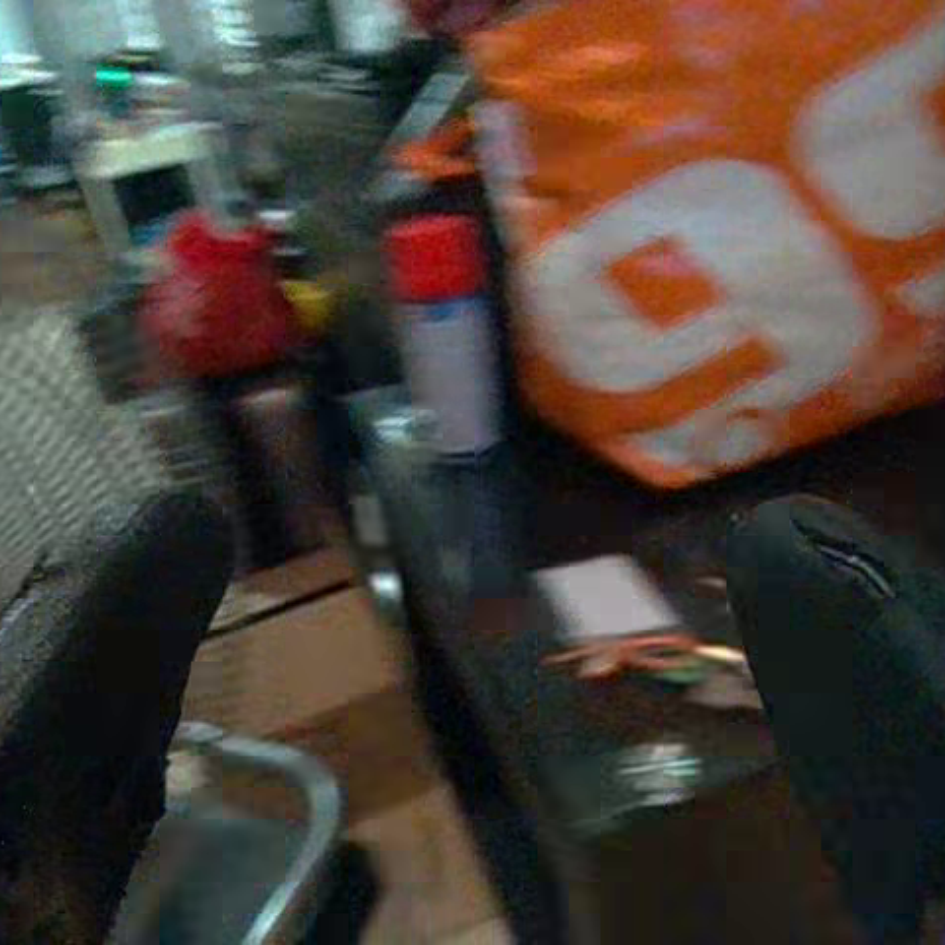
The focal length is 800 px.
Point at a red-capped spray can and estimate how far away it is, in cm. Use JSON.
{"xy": [465, 408], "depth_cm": 67.9}
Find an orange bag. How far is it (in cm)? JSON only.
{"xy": [733, 182], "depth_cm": 49.8}
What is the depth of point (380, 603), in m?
0.987
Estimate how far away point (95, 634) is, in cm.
6.9
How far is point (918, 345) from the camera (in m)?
0.592
